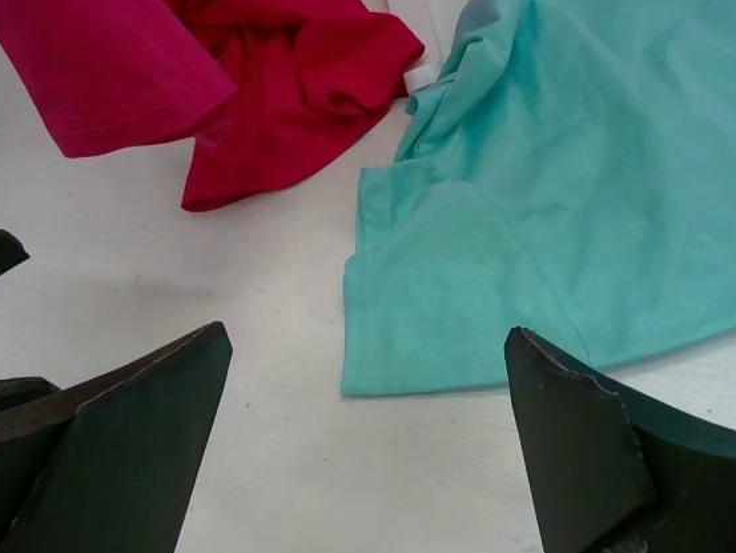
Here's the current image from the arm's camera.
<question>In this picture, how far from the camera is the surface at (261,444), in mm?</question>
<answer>308</answer>
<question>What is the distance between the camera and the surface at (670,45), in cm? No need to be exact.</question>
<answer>33</answer>
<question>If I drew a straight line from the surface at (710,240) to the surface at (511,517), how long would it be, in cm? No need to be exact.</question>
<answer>18</answer>
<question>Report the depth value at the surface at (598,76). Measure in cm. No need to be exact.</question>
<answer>33</answer>
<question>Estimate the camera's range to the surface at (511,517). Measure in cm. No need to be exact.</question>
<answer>25</answer>
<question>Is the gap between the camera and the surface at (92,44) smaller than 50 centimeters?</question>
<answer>yes</answer>
